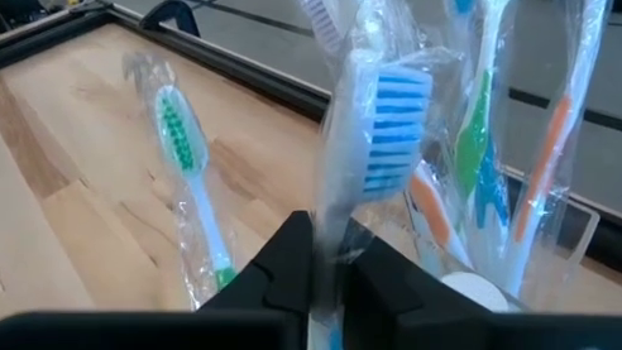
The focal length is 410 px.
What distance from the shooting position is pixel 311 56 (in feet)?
7.372

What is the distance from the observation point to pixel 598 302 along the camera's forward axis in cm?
22.8

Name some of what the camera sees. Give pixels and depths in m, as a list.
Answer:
- wrapped blue-bristled toothbrush [373,130]: 0.078 m

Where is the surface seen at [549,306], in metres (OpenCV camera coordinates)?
(0.125, 0.069, 0.227)

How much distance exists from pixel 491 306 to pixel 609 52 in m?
2.301

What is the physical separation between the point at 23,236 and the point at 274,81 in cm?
26.1

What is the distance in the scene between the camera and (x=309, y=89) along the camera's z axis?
385 millimetres

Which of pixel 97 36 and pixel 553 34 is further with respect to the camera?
pixel 553 34

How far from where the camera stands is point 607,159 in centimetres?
144.8

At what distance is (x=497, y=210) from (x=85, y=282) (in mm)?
258

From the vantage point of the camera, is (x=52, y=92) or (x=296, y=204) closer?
(x=296, y=204)

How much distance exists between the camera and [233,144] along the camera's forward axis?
366 mm

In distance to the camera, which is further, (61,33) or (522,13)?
(522,13)

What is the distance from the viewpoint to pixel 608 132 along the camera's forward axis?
1545 mm

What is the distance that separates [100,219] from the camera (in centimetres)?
31.5

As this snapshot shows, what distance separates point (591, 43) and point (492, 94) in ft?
0.114

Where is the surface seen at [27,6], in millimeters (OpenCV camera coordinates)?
(-2363, -1399, 3165)

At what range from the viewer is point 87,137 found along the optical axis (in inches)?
15.92
